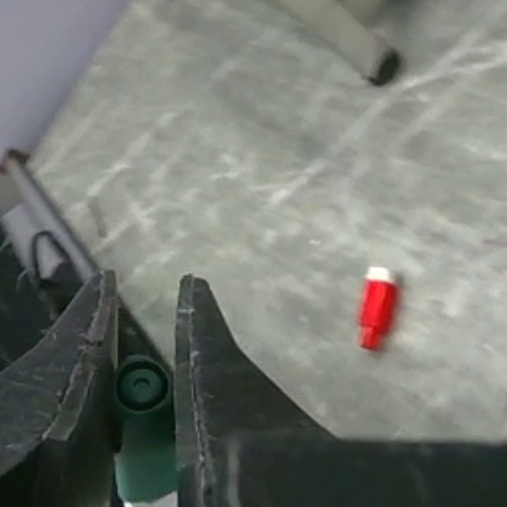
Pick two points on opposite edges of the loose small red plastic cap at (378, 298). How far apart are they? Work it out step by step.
Actual size ≈ 4.0 cm
Edges: (378, 268), (378, 350)
Size in the image = 350 - 268 = 82 px
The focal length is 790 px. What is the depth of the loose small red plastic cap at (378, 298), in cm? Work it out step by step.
Depth = focal length · actual size / size in the image = 790 · 4.0 / 82 = 38.5 cm
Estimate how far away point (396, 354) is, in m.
0.379
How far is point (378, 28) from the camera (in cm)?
47.1
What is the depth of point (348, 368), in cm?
39.6
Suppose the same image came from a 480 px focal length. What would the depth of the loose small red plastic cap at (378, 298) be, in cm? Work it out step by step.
Depth = focal length · actual size / size in the image = 480 · 4.0 / 82 = 23.4 cm
